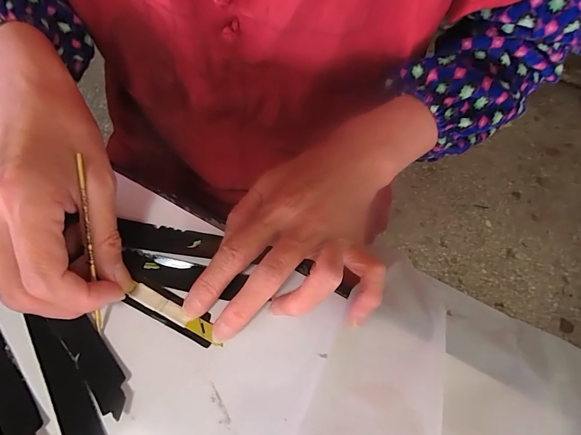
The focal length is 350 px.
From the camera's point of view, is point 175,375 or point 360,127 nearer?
point 175,375

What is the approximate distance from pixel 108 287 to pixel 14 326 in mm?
65

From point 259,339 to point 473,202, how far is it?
1.234 m

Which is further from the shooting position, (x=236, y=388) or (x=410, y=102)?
(x=410, y=102)

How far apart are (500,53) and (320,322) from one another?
24.2 centimetres

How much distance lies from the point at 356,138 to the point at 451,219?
107.5 cm

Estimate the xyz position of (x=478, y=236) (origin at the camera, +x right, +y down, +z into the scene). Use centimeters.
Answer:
(62.1, 6.5, 118.9)

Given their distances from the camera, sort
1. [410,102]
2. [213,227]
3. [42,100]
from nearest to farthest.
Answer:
[42,100] < [213,227] < [410,102]

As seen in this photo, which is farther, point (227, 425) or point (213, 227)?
point (213, 227)

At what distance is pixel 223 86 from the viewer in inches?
12.82

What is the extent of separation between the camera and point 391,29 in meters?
0.267

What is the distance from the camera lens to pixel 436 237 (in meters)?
1.166

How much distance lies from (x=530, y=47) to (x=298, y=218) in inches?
8.86

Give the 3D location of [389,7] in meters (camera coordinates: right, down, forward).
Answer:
(0.067, -0.145, 0.251)

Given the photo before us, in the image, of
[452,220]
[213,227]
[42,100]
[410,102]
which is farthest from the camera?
[452,220]

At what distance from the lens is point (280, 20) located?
25.2 cm

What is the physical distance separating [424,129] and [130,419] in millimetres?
267

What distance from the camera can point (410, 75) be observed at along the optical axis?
278 millimetres

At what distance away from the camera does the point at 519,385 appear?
209mm

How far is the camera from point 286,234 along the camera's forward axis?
0.685 feet

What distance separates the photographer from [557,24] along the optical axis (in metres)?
0.253

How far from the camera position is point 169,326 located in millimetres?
202

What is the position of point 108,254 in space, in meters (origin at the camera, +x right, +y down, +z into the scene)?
(-0.103, 0.021, 0.192)
